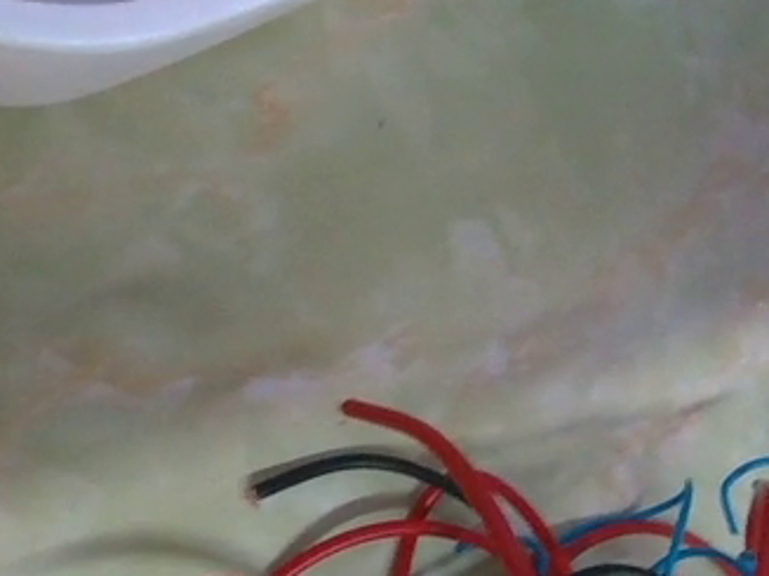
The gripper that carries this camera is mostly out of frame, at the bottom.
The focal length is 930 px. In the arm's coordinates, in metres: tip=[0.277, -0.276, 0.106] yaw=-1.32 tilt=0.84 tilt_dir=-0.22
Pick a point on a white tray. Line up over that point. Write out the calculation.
White tray: at (88, 22)
Where the gripper would land: (165, 525)
Offset right in the image ≈ -0.031 m
Offset up in the image ≈ 0.066 m
Image right, in the arm's axes = (cos(yaw), sin(yaw)) = (cos(-1.32), sin(-1.32)) = (0.248, -0.969)
Image up, in the arm's axes = (-sin(yaw), cos(yaw)) = (0.969, 0.248)
Move = offset right · image right + offset up · image up = -0.031 · (0.248, -0.969) + 0.066 · (0.969, 0.248) = (0.056, 0.046) m
New position = tip + move = (0.277, -0.276) + (0.056, 0.046) = (0.333, -0.230) m
Distance to move = √(0.056² + 0.046²) = 0.072 m
Already lined up (within 0.02 m)? 0.072 ≥ 0.02, so no
